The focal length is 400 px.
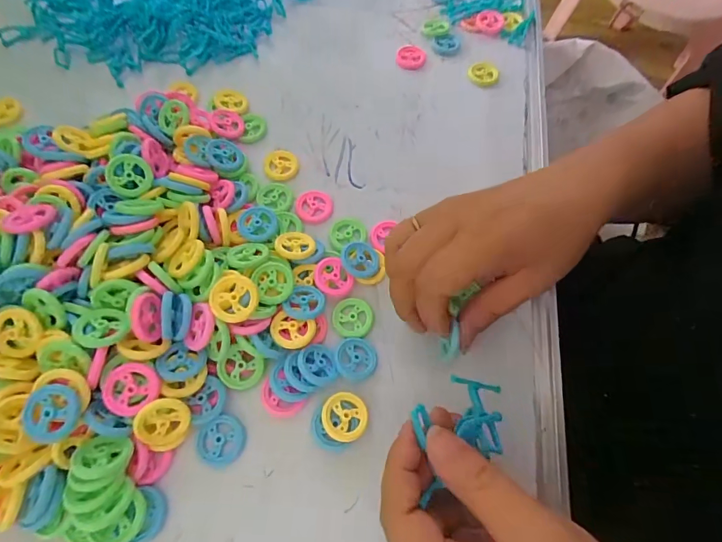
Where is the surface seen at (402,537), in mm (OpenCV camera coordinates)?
(18, 114, 172)

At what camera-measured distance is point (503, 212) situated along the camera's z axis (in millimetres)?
220

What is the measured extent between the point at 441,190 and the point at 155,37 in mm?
319

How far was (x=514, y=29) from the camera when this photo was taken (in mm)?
436

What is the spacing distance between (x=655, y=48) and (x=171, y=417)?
1.609 meters

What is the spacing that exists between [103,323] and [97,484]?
88mm

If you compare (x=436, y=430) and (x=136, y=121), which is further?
(x=136, y=121)

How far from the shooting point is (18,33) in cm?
40.2

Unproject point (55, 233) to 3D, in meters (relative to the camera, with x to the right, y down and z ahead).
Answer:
(-0.200, -0.025, 0.263)

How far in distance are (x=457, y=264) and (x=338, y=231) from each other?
0.126 m

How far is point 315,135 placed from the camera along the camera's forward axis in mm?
368

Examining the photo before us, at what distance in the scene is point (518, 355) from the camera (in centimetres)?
29.6

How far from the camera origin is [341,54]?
0.402 m

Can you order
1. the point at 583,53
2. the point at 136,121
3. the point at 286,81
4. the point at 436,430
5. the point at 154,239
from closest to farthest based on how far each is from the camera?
the point at 436,430 < the point at 154,239 < the point at 136,121 < the point at 286,81 < the point at 583,53

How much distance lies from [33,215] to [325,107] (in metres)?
0.247

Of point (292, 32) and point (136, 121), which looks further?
point (292, 32)

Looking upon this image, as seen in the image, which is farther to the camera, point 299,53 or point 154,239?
point 299,53

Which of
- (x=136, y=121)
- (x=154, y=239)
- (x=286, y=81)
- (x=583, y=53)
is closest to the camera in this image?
(x=154, y=239)

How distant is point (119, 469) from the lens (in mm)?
223

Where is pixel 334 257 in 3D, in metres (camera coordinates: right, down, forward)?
(-0.020, -0.010, 0.302)

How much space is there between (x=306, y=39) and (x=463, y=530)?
43.9 centimetres

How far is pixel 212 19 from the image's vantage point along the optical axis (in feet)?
1.329

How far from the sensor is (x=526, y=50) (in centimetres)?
42.7
